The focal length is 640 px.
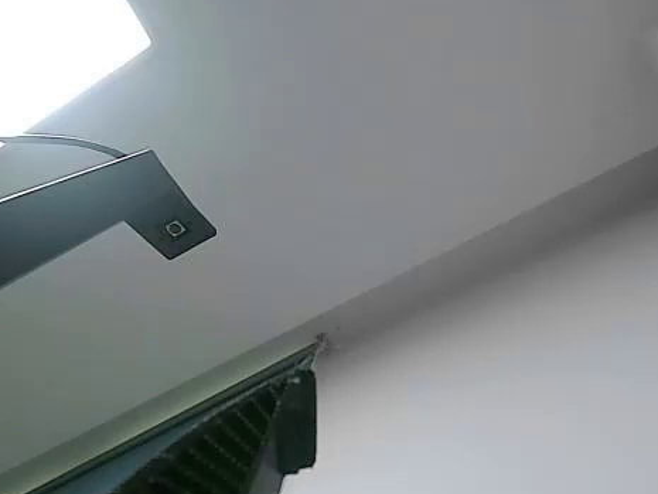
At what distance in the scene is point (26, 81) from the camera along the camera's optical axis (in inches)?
46.49

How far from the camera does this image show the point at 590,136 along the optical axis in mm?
1138

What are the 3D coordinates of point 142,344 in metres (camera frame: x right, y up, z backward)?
(-0.392, -0.206, -1.353)

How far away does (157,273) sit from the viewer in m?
1.282

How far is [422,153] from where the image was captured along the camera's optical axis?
1162 mm

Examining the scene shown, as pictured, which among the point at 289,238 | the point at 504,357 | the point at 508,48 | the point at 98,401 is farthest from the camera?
the point at 98,401

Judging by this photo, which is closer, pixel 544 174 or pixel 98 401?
pixel 544 174

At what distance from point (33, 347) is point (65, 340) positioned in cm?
7.2

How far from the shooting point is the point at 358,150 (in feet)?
3.829

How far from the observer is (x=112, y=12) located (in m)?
1.121

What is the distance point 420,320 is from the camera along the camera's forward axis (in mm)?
1218

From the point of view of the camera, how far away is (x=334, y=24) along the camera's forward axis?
1083 millimetres

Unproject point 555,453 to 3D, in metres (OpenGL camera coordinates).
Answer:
(0.259, -0.236, -0.716)

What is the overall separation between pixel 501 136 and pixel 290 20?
0.419 meters

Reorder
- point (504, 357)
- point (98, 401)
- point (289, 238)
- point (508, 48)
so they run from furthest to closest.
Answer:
point (98, 401), point (289, 238), point (508, 48), point (504, 357)

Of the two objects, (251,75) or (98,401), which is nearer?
(251,75)

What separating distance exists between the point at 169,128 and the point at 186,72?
0.345 feet

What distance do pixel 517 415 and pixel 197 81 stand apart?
766mm

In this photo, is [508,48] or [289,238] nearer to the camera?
[508,48]

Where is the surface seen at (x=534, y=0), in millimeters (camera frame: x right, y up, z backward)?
(336, 402, -1048)

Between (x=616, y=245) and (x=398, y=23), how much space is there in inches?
20.51

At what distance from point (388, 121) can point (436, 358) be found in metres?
0.427

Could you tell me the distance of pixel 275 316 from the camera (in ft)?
4.334
